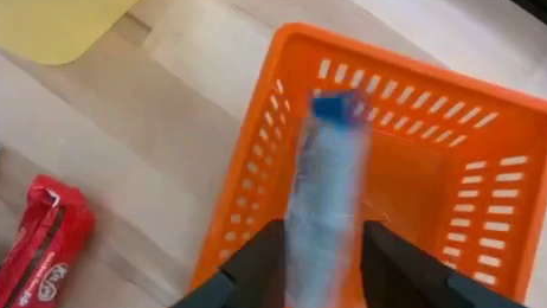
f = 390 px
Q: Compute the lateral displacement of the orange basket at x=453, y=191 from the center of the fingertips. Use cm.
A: Right 6.6 cm
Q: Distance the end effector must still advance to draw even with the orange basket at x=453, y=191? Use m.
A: About 0.078 m
